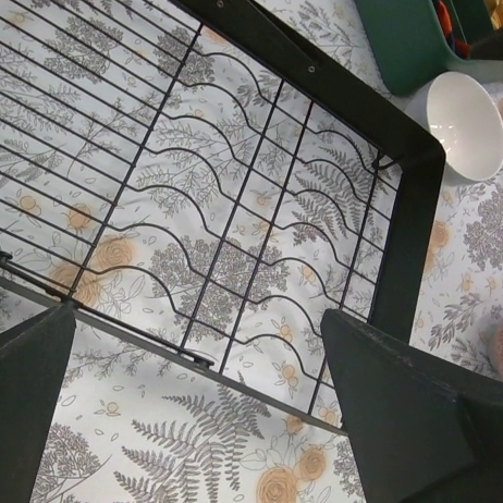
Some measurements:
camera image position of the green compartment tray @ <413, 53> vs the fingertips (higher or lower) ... higher
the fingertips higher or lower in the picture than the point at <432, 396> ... higher
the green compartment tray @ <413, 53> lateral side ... right
